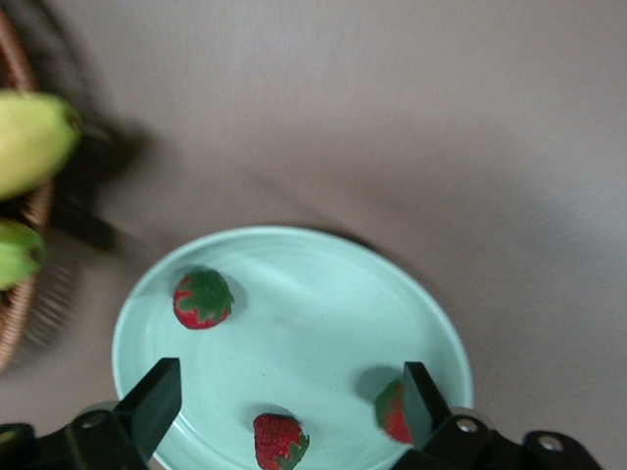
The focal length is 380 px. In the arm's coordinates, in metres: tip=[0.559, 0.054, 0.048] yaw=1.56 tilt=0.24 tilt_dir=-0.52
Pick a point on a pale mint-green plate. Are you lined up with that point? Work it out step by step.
Pale mint-green plate: at (323, 294)
Spot straight below the gripper: (309, 320)
Error right in the image ≈ 0.008 m
Error up in the image ≈ 0.018 m
Image right, in the arm's axes = (cos(yaw), sin(yaw)) = (cos(1.56), sin(1.56)) = (0.011, 1.000)
Image up, in the arm's axes = (-sin(yaw), cos(yaw)) = (-1.000, 0.011)
Move = error right × image right + error up × image up = 0.008 × (0.011, 1.000) + 0.018 × (-1.000, 0.011) = (-0.018, 0.008) m
New position = tip + move = (0.559, 0.054) + (-0.018, 0.008) = (0.541, 0.062) m
Distance to move = √((-0.018)² + 0.008²) = 0.01970 m
Lined up (within 0.02 m)? 0.01970 < 0.02, so yes
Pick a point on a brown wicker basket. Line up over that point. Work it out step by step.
Brown wicker basket: at (20, 323)
Spot straight below the gripper: (309, 320)
Error right in the image ≈ -0.157 m
Error up in the image ≈ 0.005 m
Image right, in the arm's axes = (cos(yaw), sin(yaw)) = (cos(1.56), sin(1.56)) = (0.011, 1.000)
Image up, in the arm's axes = (-sin(yaw), cos(yaw)) = (-1.000, 0.011)
Move = error right × image right + error up × image up = -0.157 × (0.011, 1.000) + 0.005 × (-1.000, 0.011) = (-0.007, -0.157) m
New position = tip + move = (0.559, 0.054) + (-0.007, -0.157) = (0.552, -0.103) m
Distance to move = √((-0.007)² + (-0.157)²) = 0.157 m
Lined up to begin with (within 0.02 m)? 0.157 ≥ 0.02, so no
